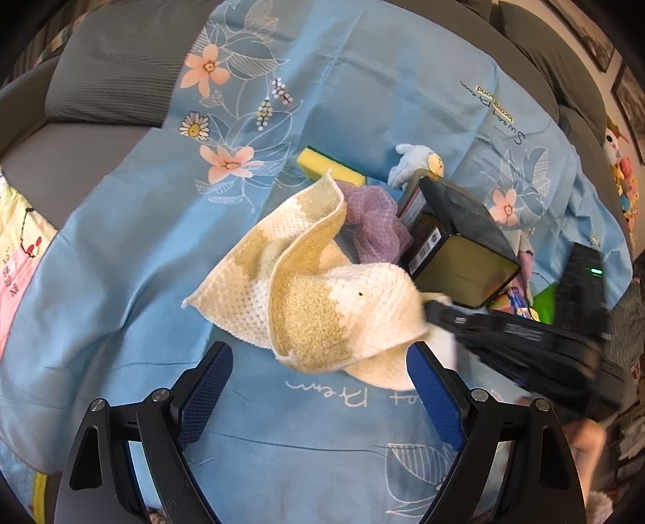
Estimate depth: the dark open box at (464,242).
Answer:
204 millimetres.
camera to the blue floral sheet at (121,258) distance pls
Answer:
177 millimetres.
Say the depth of the spot at pixel (468,94).
Answer:
273 millimetres.
which one closer to camera, the spot at pixel (208,326) or the small blue plush toy at (419,161)?
Answer:
The spot at pixel (208,326).
Depth of the spot at pixel (374,483) from the viewer?
Answer:
133 millimetres.
Let me check the distance from the small blue plush toy at (419,161) to the spot at pixel (260,363).
Answer:
307 millimetres.
